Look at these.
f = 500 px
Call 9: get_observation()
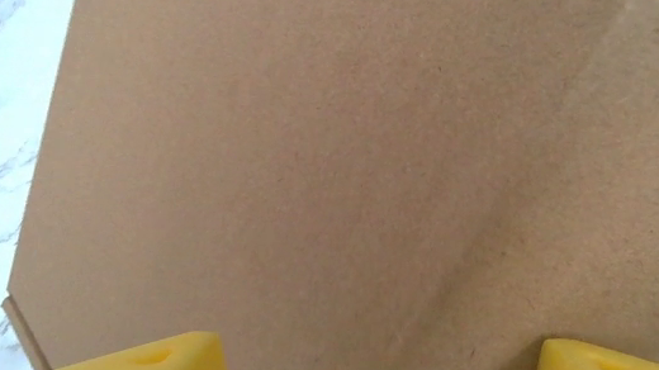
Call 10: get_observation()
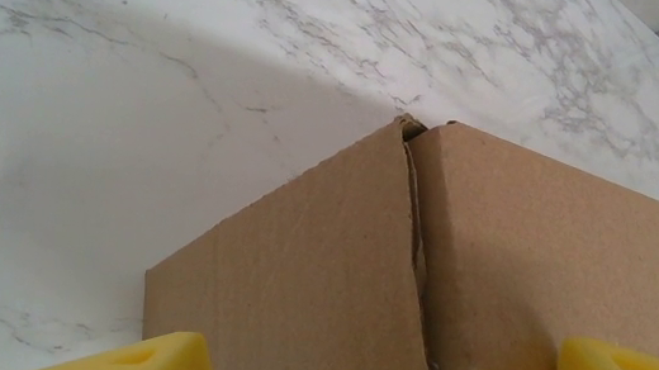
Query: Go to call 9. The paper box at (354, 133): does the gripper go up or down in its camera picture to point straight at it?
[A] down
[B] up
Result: B
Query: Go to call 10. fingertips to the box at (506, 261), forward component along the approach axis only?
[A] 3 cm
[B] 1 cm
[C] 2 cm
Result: B
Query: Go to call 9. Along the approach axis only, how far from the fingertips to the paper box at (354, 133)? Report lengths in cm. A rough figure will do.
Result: 3 cm
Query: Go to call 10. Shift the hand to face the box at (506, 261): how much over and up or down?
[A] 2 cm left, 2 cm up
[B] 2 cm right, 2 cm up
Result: B
